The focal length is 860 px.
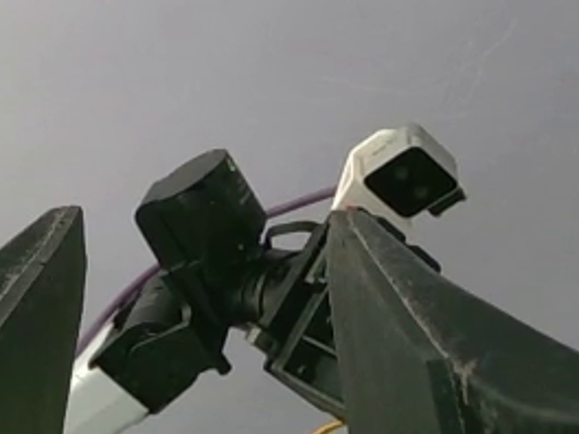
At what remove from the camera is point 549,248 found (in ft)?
3.112

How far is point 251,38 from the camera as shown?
863 mm

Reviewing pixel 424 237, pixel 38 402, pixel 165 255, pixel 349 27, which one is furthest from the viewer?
pixel 424 237

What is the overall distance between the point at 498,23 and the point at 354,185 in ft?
1.501

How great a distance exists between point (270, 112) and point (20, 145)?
26.4cm

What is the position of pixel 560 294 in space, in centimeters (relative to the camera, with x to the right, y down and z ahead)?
(28.9, 8.1, 96.5)

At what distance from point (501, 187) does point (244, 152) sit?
271 mm

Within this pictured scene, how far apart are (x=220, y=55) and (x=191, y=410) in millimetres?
395

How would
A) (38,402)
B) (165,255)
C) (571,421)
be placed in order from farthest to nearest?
(165,255) → (38,402) → (571,421)

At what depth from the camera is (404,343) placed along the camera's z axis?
0.298 ft

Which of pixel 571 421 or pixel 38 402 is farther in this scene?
pixel 38 402

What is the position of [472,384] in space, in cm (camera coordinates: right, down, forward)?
(1.5, 1.4, 7.5)

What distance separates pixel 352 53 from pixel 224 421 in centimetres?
43.0

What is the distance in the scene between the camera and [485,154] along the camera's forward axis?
0.914m

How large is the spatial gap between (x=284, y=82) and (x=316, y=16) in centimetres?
7.5

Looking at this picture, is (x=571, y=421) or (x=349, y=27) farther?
(x=349, y=27)

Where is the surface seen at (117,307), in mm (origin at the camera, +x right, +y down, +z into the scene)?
(-122, 64, 612)

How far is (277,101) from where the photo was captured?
88.4 centimetres

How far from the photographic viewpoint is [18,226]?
2.979ft

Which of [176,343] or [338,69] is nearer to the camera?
[176,343]

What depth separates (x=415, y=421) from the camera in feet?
0.286

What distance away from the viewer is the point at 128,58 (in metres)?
0.861

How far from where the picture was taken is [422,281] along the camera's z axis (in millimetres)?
108
